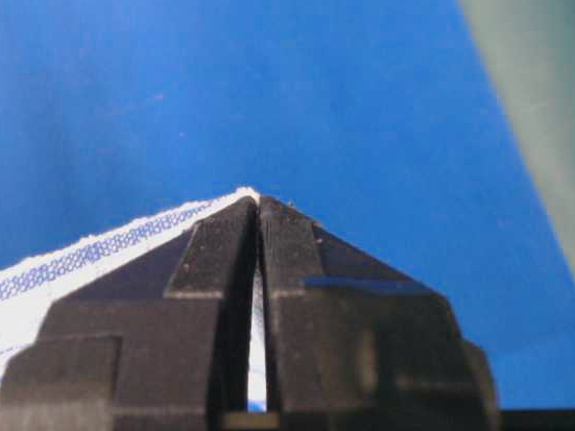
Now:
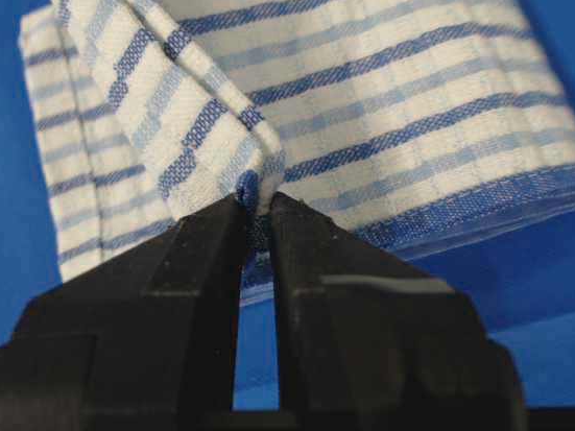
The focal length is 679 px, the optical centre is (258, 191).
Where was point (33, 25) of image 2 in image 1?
out of view
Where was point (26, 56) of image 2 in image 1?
out of view
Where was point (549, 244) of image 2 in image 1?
out of view
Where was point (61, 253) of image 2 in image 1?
out of view
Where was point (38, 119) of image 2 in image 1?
out of view
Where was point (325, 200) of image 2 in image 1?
out of view
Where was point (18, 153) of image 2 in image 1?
out of view
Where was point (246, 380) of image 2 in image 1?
out of view
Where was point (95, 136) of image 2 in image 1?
out of view
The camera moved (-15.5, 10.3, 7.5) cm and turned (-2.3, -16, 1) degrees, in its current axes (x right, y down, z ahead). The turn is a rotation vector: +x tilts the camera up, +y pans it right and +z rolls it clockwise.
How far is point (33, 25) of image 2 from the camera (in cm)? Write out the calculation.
Match in image 1: out of view, so can't triangulate
Depth by eye ≈ 26.6 cm
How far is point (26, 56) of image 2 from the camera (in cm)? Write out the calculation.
Match in image 1: out of view, so can't triangulate
Depth by eye ≈ 26.2 cm
